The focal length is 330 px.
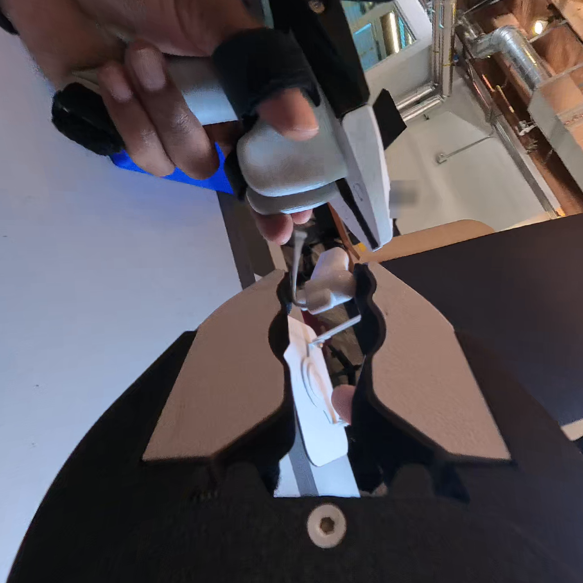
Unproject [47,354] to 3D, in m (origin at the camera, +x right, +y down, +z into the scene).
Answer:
(-0.137, 0.036, 0.207)

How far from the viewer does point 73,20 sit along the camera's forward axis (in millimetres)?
142

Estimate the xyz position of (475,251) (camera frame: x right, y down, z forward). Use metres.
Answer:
(0.292, -0.064, 0.487)

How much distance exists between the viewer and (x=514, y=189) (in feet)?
13.660

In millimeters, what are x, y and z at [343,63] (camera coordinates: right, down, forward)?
(20, -84, 120)

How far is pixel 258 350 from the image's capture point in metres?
0.088

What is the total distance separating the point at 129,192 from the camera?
1.084 feet

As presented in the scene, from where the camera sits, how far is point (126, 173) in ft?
1.116

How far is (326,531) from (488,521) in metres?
0.025

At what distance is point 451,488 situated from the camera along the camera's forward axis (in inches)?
2.27

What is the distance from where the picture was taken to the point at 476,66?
4.053 meters

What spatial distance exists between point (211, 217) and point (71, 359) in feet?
0.922

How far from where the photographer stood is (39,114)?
0.910ft

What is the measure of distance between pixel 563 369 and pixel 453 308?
166 mm

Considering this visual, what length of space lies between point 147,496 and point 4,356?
6.98 inches

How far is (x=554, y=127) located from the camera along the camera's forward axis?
2712 millimetres

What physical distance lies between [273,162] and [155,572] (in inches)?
5.02

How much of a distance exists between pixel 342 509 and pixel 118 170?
14.12 inches
